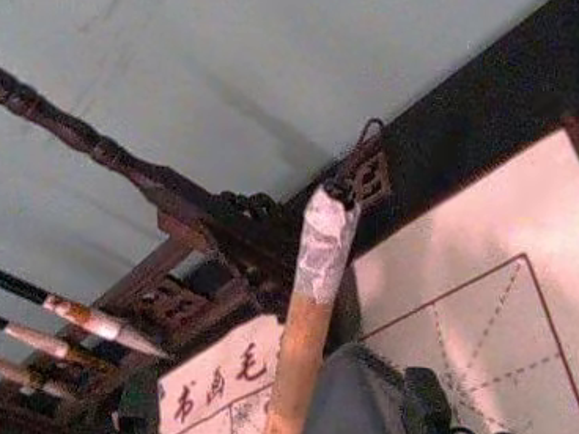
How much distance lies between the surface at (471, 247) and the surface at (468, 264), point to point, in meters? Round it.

Close to 0.01 meters.

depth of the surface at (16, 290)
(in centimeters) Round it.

That's 32 centimeters.

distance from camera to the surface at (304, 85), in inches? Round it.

16 inches or so.

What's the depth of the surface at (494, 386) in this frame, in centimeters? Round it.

Roughly 26 centimeters.

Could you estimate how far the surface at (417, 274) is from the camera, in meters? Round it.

0.32 meters, roughly.

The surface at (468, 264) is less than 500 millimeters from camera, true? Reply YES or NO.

YES

